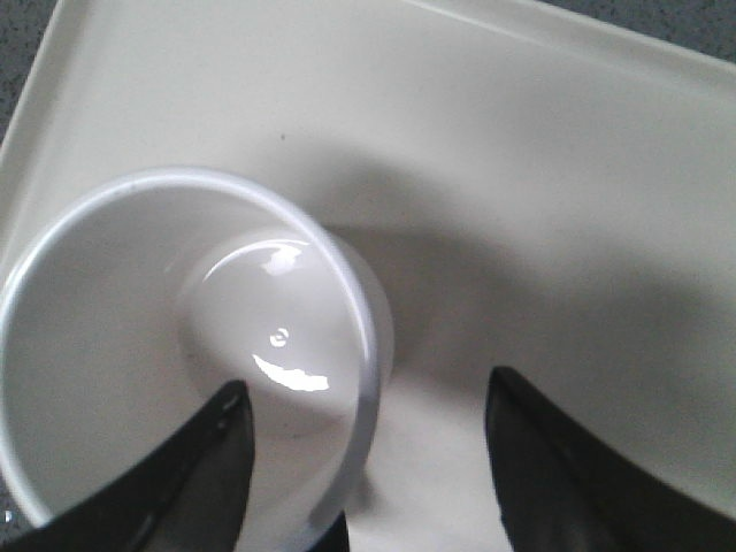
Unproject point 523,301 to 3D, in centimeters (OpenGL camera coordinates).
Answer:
(5.6, -1.4, -20.0)

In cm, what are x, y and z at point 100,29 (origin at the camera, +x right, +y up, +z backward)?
(-10.5, 9.2, -22.6)

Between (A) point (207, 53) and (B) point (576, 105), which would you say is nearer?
(B) point (576, 105)

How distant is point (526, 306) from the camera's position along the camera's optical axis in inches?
7.85

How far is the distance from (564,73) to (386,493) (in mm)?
162

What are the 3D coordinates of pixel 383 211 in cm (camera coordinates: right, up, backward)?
(0.7, 1.9, -20.8)

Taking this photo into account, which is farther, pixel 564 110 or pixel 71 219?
pixel 564 110

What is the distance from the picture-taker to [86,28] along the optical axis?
0.225 m

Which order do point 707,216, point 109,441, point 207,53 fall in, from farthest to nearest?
point 207,53 > point 707,216 > point 109,441

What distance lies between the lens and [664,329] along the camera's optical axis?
193 mm

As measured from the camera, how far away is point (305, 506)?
0.439 feet

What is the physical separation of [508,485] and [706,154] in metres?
0.150

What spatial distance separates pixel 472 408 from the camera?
0.658 feet

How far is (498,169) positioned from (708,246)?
74mm

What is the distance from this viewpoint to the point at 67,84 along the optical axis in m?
0.225

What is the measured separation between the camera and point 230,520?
0.313 ft

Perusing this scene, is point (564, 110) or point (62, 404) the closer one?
point (62, 404)

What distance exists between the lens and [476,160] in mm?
204

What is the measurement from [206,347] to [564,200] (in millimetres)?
140

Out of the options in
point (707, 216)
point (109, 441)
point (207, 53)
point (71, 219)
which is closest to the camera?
point (71, 219)

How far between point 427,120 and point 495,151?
27 mm

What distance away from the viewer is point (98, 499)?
74 millimetres

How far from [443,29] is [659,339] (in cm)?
13.3
